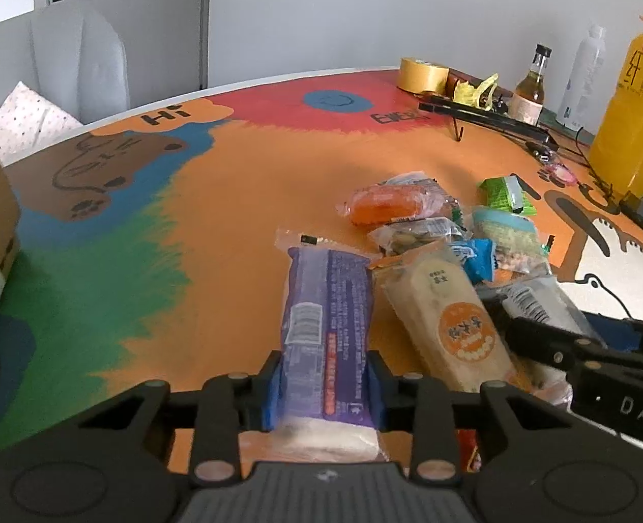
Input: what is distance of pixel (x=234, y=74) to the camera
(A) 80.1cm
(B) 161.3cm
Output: B
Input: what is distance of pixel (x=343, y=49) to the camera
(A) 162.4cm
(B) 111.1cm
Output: B
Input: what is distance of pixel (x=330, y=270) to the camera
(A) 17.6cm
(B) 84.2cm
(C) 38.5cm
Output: A
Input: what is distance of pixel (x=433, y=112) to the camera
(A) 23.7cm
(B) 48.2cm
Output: B
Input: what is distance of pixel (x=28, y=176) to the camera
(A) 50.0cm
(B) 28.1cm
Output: B
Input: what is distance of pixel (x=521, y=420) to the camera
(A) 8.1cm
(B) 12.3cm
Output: A
